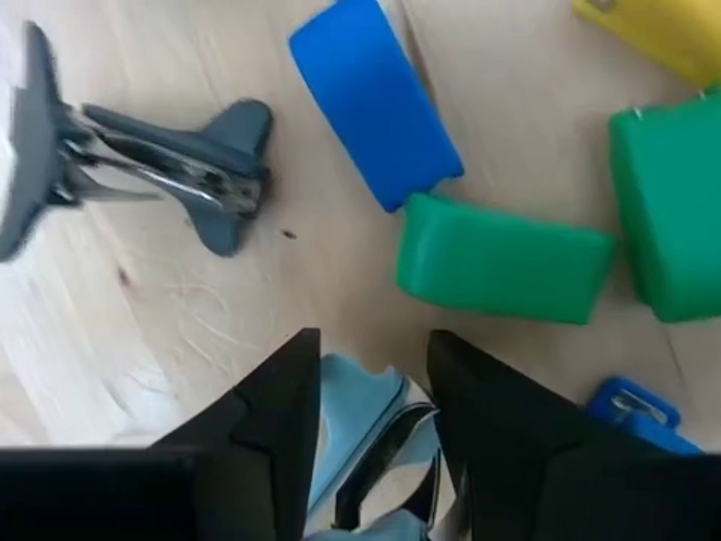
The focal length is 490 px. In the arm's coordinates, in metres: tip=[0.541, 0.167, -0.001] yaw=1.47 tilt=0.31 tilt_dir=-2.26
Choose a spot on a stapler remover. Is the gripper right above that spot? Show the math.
Stapler remover: pixel (367, 436)
Spot straight below the gripper: (386, 347)
Gap right in the image ≈ -0.001 m
Gap up in the image ≈ -0.017 m
Image right, in the arm's axes = (cos(yaw), sin(yaw)) = (cos(1.47), sin(1.47)) = (0.101, 0.995)
Image up, in the arm's axes = (-sin(yaw), cos(yaw)) = (-0.995, 0.101)
Move = gap right · image right + gap up · image up = -0.001 · (0.101, 0.995) + (-0.017) · (-0.995, 0.101) = (0.017, -0.003) m
Goal = tip + move = (0.541, 0.167) + (0.017, -0.003) = (0.558, 0.164) m
Length of the move = √(0.017² + (-0.003)²) = 0.017 m
Lined up (within 0.02 m)? 0.017 < 0.02, so yes
